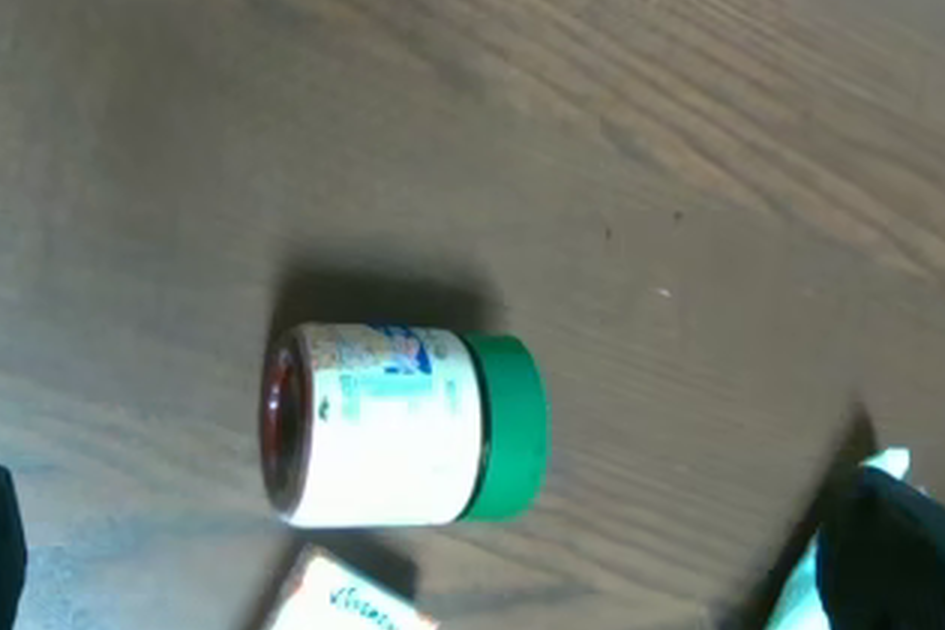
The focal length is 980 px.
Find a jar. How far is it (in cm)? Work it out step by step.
Position in the image: (403, 409)
Edge pixels: (262, 426), (547, 426)
Apparent span = 547 - 262 = 285 px
True span ≈ 9.8 cm
Depth = focal length · true span / apparent span = 980 · 9.8 / 285 = 33.7 cm
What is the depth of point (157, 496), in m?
0.34
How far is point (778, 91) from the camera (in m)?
0.47
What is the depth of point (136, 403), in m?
0.34
